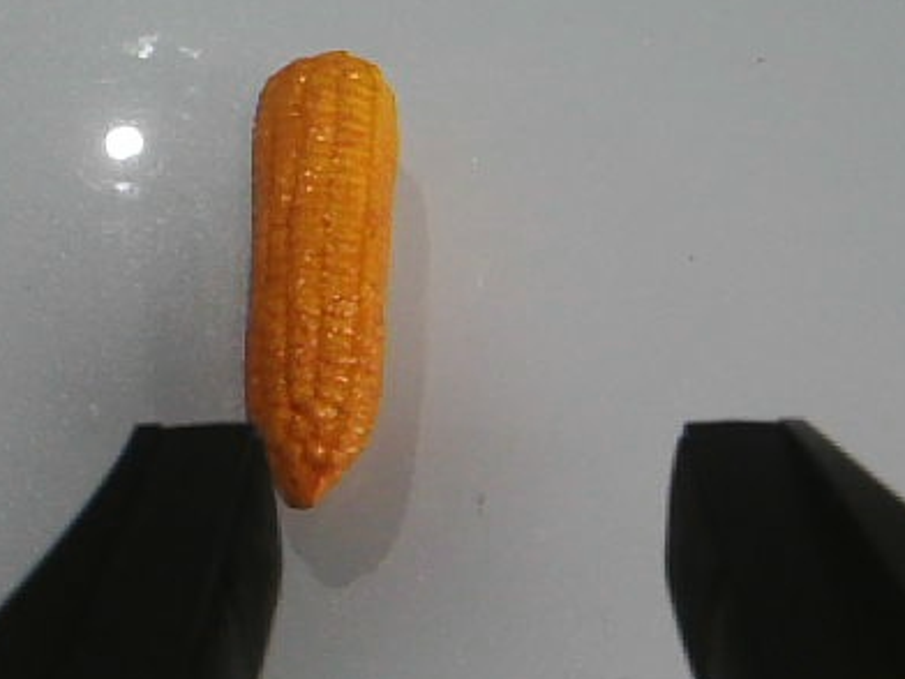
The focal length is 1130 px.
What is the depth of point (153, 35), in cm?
40.0
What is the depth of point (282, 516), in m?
0.327
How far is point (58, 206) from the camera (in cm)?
36.8
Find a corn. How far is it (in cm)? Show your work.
Pixel: (326, 109)
Endpoints: (311, 505), (330, 55)
Size in the image = sqrt((330 - 311)^2 + (505 - 55)^2) = 450 px
Physical size ≈ 13.3 cm
Depth = focal length * physical size / size in the image = 1130 * 13.3 / 450 = 33.4 cm
